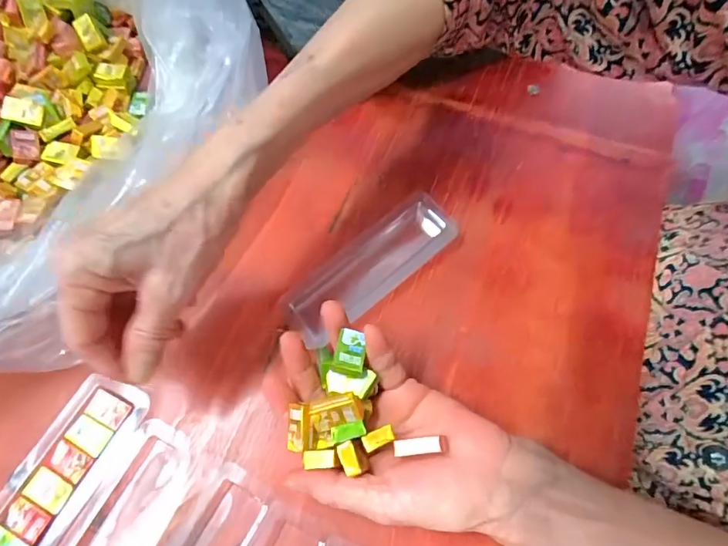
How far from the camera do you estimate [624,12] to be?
22.6 cm

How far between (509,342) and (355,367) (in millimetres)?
121

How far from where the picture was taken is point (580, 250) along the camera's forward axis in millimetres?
333

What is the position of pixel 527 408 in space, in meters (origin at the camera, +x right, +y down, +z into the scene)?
(0.105, 0.087, 0.286)

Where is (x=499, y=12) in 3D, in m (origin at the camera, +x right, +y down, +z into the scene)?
(0.083, -0.160, 0.276)

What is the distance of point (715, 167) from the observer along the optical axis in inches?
23.95

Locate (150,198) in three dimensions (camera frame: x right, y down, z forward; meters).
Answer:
(-0.096, -0.033, 0.201)

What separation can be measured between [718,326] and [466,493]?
0.21 metres

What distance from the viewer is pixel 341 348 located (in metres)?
0.24

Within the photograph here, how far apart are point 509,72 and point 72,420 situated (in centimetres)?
43.0

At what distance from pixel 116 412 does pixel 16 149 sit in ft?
0.68

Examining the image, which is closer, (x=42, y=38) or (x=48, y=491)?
(x=48, y=491)

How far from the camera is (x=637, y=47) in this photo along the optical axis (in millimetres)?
242

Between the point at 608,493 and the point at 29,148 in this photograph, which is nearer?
the point at 608,493

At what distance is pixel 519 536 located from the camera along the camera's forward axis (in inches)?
8.60

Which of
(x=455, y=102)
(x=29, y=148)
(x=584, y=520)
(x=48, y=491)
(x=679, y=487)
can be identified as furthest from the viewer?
(x=455, y=102)

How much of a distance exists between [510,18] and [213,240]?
0.22 metres

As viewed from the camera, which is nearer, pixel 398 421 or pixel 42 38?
pixel 398 421

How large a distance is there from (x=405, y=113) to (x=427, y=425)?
0.26 m

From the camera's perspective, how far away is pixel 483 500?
21.6 cm

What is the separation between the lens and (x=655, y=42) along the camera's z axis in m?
0.24

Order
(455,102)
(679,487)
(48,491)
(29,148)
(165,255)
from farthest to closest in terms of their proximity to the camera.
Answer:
(455,102)
(29,148)
(679,487)
(48,491)
(165,255)

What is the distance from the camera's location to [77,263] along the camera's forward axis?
193 millimetres
